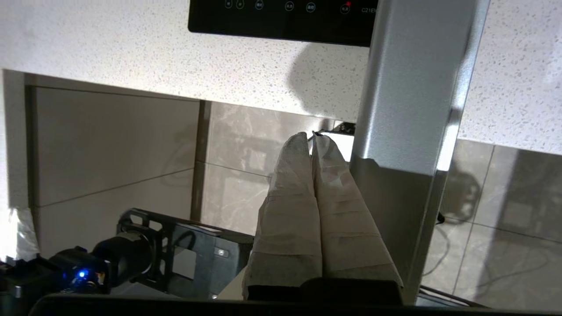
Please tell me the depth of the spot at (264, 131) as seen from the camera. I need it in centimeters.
127.2
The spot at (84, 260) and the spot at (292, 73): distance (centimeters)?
40.3
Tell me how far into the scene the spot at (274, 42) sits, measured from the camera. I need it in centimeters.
39.4
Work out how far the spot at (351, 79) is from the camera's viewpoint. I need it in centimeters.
36.5
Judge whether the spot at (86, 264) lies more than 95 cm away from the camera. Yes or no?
No.
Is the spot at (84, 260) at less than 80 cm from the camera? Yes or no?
Yes.
